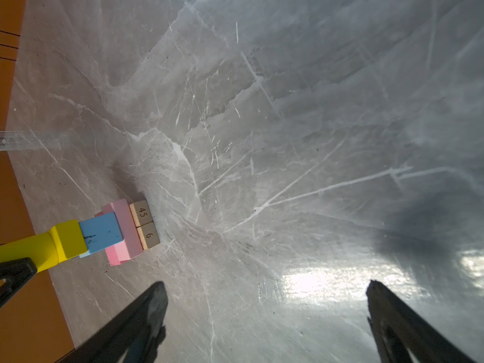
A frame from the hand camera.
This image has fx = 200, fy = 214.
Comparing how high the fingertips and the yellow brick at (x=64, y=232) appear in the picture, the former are lower.
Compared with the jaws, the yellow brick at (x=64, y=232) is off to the left.
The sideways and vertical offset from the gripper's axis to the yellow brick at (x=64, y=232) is 173 mm left and 33 mm down.
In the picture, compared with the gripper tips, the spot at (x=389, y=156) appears higher.
